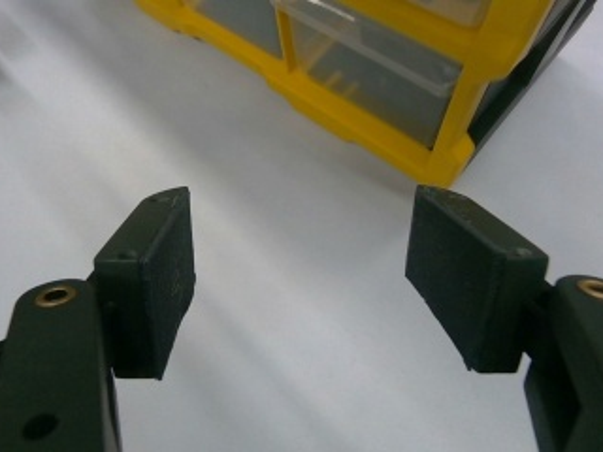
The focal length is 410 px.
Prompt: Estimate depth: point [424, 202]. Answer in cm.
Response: 10.1

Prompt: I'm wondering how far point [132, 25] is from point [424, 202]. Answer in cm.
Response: 36.7

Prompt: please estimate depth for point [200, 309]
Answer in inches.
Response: 10.3

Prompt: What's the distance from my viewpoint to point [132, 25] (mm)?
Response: 363

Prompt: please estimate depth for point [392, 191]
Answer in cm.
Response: 27.7

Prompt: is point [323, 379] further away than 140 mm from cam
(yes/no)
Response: Yes.

